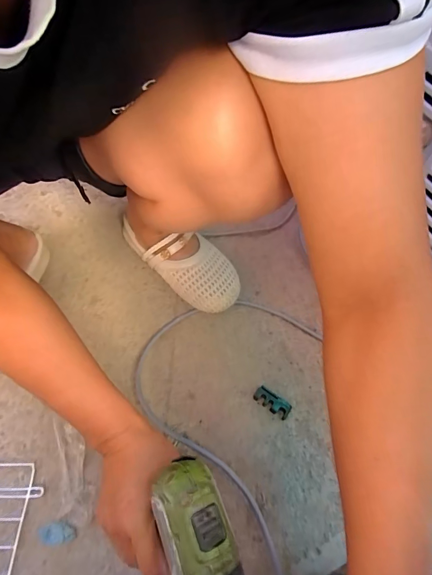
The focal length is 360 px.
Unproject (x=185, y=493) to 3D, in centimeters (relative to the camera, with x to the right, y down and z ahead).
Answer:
(-2.3, 15.5, 27.2)

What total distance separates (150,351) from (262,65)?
42.7cm

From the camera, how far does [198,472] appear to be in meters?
0.287

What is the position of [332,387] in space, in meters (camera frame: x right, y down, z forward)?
(0.081, 0.069, 0.251)

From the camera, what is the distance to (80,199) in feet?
2.239

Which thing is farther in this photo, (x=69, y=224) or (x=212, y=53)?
(x=69, y=224)

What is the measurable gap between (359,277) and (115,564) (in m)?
0.424

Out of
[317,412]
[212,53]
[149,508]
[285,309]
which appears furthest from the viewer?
[285,309]

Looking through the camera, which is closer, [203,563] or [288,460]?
[203,563]

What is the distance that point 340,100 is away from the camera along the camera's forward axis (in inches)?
6.87

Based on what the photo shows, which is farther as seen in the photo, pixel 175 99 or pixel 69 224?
pixel 69 224

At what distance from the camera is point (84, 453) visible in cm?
46.0

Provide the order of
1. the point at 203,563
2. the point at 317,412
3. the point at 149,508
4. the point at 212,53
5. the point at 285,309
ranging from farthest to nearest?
1. the point at 285,309
2. the point at 317,412
3. the point at 149,508
4. the point at 203,563
5. the point at 212,53

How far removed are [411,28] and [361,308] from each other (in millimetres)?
145

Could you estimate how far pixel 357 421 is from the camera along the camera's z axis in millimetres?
228

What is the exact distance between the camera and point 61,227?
2.147 feet

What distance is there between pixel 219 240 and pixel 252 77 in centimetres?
48.4

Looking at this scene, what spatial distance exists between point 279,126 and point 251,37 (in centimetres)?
4.4

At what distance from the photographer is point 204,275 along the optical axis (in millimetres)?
561

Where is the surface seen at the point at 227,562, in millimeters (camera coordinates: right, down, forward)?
(8, 196, 257)

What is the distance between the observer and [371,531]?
8.37 inches

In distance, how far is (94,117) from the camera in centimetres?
23.4

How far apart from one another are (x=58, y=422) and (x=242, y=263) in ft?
1.249
